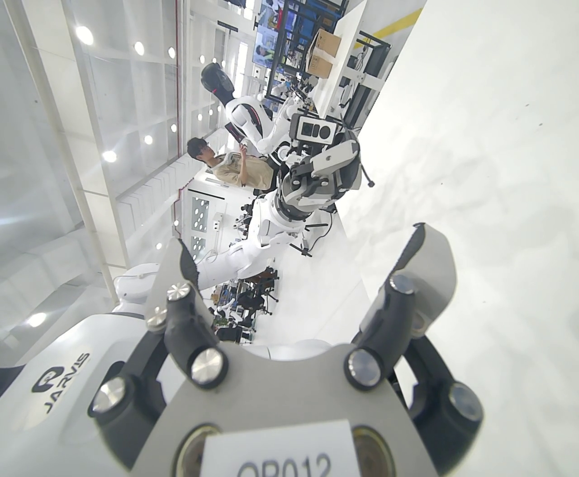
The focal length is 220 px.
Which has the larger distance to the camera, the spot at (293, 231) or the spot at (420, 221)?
the spot at (293, 231)
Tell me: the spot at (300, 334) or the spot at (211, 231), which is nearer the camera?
the spot at (300, 334)
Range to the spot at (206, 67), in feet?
4.7 ft
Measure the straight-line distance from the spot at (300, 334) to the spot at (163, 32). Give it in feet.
19.5 ft
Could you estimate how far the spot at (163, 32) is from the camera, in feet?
12.8 ft
